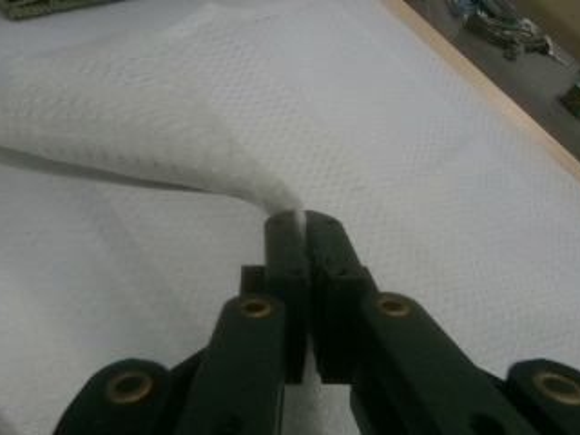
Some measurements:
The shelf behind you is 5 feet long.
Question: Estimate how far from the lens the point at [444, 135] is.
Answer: Roughly 33.0 centimeters.

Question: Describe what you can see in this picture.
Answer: A dark gripper is pinching a fold of white textured cloth that is spread over a surface with a pale wooden edge.

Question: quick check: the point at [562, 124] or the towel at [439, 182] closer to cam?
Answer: The towel at [439, 182], it seems.

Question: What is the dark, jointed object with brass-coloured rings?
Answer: Your gripper

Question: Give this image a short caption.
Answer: Gripper holding white textured fabric

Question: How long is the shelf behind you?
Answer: 5 feet

